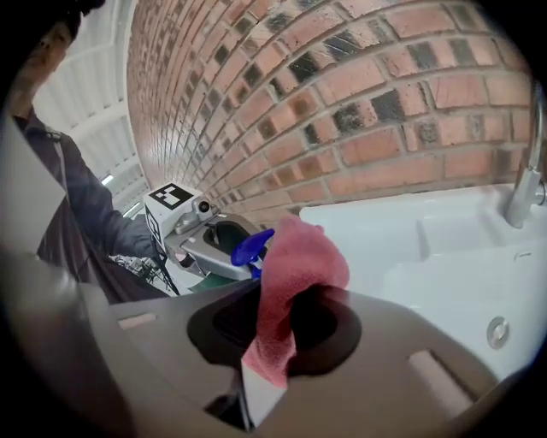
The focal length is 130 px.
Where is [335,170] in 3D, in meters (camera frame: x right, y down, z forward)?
(0.131, -0.098, 0.258)

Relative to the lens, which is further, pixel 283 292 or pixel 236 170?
pixel 236 170

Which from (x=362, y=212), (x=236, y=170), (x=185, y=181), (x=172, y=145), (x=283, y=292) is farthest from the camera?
(x=185, y=181)

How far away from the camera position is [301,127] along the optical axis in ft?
0.77

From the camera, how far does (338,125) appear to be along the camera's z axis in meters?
0.20

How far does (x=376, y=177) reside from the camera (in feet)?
0.70

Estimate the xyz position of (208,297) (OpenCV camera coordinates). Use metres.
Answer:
(-0.039, 0.048, 0.064)

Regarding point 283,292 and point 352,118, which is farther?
point 352,118

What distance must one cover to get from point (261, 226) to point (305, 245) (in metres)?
0.52

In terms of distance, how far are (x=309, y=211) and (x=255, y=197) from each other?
0.730 ft

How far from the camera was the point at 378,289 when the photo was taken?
0.17 m

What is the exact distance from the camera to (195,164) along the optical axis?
1.889 feet

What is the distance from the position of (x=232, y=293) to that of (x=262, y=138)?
1.096ft

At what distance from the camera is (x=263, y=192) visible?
0.43 metres

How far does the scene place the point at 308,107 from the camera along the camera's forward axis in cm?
20.0

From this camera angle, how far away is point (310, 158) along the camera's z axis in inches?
10.68

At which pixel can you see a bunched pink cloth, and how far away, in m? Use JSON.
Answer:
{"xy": [297, 262], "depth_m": 0.083}
